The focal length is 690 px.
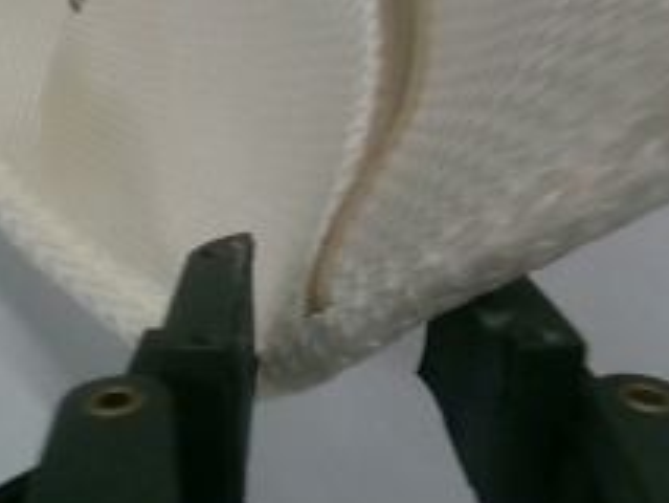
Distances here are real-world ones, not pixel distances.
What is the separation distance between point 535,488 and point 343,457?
129 mm

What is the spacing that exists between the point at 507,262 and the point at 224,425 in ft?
0.146

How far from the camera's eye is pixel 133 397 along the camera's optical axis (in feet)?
0.228

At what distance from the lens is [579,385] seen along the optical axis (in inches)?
3.02

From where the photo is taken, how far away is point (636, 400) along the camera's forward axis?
73 mm

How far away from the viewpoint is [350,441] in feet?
0.673

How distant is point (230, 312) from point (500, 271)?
3.8cm

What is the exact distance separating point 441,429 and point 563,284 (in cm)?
6.1

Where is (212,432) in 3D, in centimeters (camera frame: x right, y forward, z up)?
(-1.4, 7.6, -2.0)

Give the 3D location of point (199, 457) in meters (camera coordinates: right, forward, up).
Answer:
(-0.015, 0.076, -0.023)

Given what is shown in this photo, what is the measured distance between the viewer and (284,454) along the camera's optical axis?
0.206m

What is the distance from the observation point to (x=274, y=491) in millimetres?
200

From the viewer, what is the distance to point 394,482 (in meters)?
0.195

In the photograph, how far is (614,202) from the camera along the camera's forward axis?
93mm

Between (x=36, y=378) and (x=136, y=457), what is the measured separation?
0.201 meters

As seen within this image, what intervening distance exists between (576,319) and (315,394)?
0.084m

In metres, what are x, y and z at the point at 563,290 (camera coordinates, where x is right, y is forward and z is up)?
(0.072, 0.218, -0.013)

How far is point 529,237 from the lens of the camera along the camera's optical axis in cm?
9.5
